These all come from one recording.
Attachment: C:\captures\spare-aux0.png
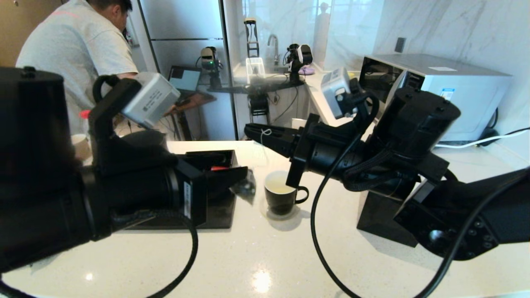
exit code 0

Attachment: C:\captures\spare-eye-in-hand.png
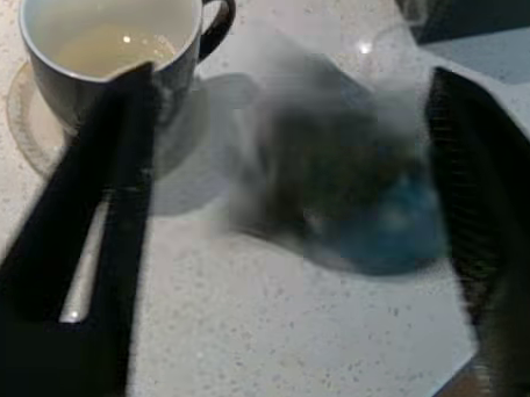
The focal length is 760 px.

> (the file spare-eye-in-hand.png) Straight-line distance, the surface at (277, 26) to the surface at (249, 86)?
roughly 0.053 metres
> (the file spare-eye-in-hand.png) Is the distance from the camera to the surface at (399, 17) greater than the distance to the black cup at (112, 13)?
Yes
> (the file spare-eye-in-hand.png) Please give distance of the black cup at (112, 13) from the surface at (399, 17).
approx 0.210 metres
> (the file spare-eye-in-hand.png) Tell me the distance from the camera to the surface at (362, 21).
It's 0.508 metres away.
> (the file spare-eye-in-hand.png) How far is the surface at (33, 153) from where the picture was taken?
Its depth is about 0.436 metres.
